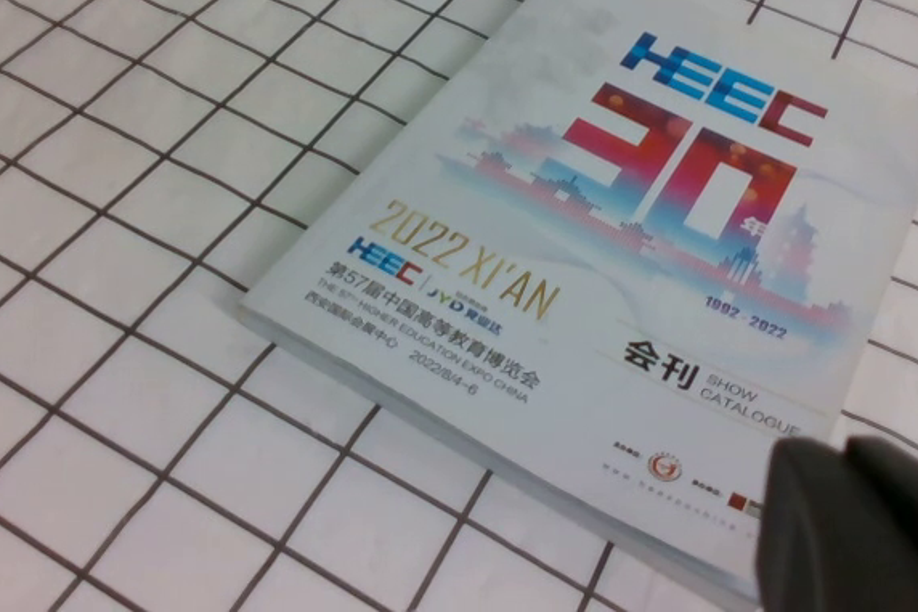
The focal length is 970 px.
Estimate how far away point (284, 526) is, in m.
0.339
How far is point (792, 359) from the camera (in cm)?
38.8
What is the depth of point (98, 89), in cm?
46.0
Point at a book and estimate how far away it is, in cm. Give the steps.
Pixel: (607, 273)
Opposite edges: (381, 154), (854, 363)
Apparent size = sqrt((854 - 381)**2 + (363 - 154)**2) = 517 px
Physical size ~ 21.5 cm
Distance = focal length * physical size / apparent size = 970 * 21.5 / 517 = 40.3 cm
